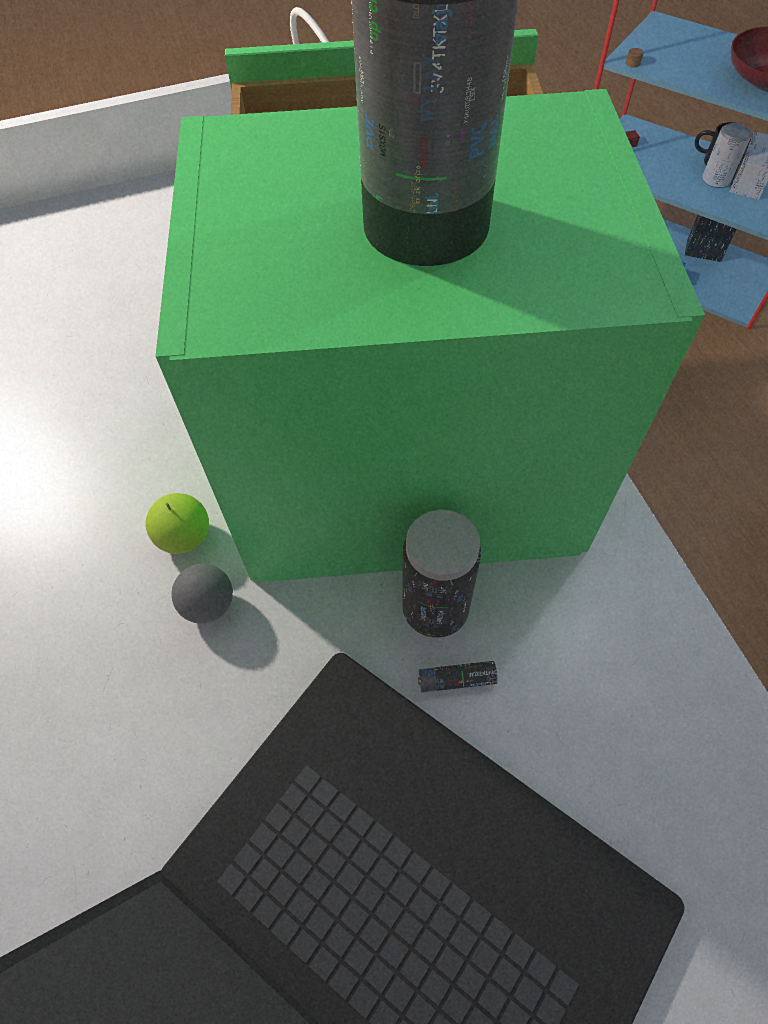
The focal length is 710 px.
Let me know the depth of the laptop at column 361, row 894.
Answer:
Around 55.7 cm
Is it more than 30 cm from the camera to the ball at column 202, row 593?
Answer:
Yes
Depth of the battery at column 457, row 676 from the viewer?
Answer:
Around 63.7 cm
Checking: how far is the spot at pixel column 168, row 855 from my camera right now?
Answer:
Around 58.6 cm
How far does the jar at column 439, row 572 lie from the point of view of this shot?
Answer:
Around 55.8 cm
Range to the spot at pixel column 168, row 83?
Answer:
Around 240.5 cm
So how much further back is the spot at pixel column 157, row 272 than the spot at pixel column 389, row 1, then?
Answer:
Around 60.2 cm
how far away is the spot at pixel column 219, row 955 from the camera in this shot
Answer:
Around 52.0 cm
